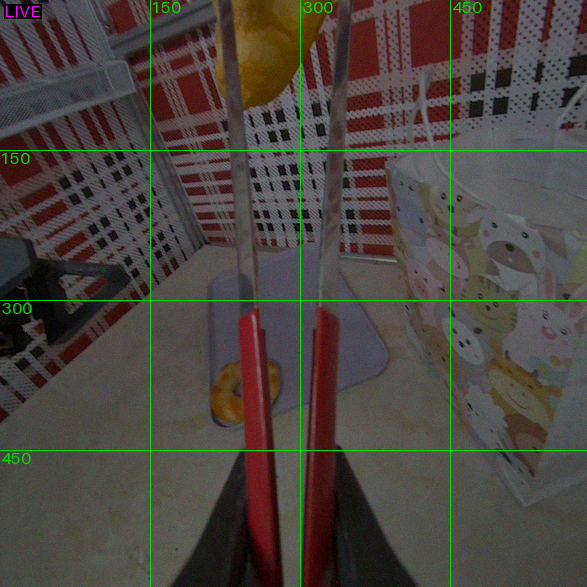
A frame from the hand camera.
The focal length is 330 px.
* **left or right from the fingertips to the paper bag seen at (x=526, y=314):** right
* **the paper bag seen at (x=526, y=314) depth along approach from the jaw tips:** 12.9cm
